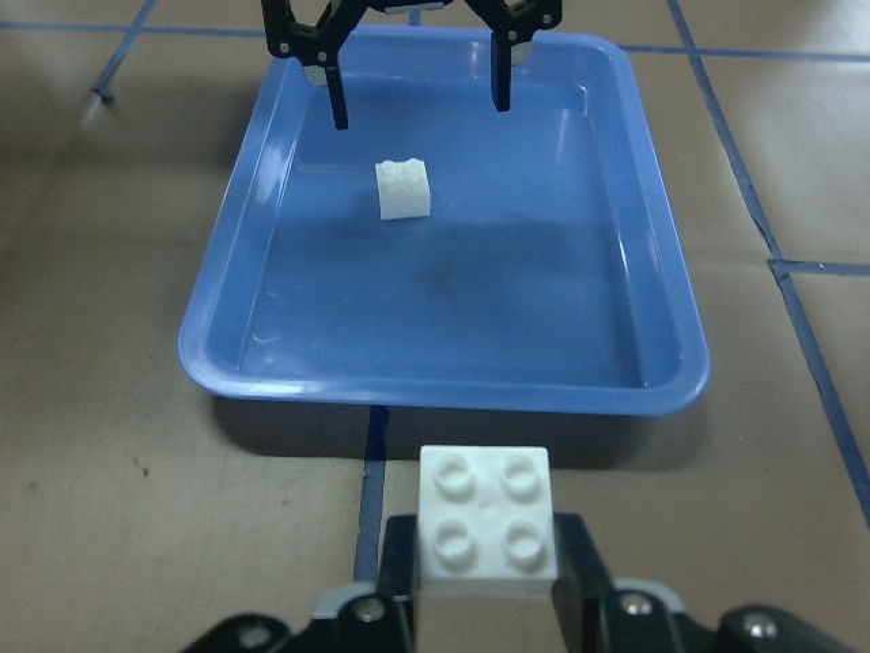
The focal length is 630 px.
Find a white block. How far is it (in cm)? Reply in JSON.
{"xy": [484, 520], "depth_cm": 14.8}
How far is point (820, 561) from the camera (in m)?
0.286
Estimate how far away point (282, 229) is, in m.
0.401
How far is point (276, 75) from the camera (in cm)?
45.2
